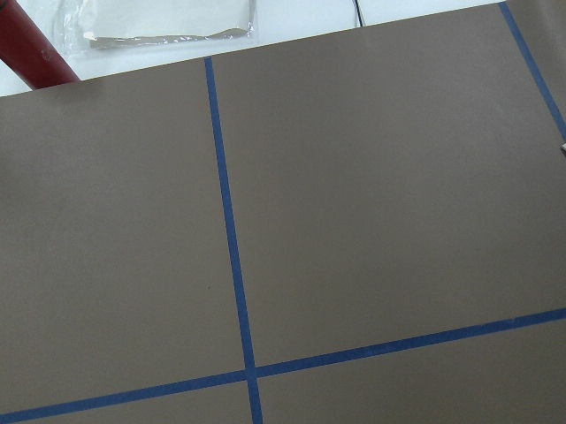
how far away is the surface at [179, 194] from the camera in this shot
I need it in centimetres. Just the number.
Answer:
48.5
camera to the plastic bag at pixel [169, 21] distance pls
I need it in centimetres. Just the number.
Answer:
70.0
